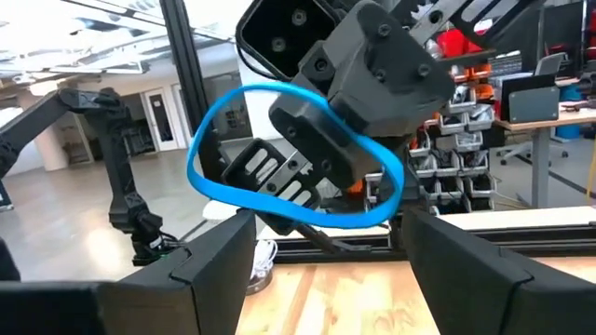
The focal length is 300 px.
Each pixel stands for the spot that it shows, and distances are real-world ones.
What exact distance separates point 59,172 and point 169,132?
7.346 feet

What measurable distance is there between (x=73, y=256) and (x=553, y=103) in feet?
13.473

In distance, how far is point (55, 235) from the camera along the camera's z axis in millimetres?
3538

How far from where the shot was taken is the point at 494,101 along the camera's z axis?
6.417ft

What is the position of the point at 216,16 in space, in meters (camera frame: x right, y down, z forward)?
(-1.271, -2.347, 4.573)

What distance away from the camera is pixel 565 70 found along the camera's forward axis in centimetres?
320.2

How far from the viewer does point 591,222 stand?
0.537 meters

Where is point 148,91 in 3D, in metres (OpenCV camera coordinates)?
(-2.639, -1.356, 5.216)

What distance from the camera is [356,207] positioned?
101.57 inches

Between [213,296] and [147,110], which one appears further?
[147,110]

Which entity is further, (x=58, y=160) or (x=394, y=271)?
(x=58, y=160)

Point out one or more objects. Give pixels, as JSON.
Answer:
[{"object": "thin blue ring", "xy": [296, 153]}]

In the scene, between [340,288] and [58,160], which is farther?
[58,160]

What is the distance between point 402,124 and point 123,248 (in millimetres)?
3372

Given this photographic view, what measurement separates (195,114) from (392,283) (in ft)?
1.536

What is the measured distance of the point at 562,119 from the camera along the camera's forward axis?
172.0 centimetres

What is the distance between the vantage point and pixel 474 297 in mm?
68

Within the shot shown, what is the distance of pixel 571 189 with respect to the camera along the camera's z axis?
252.0 centimetres
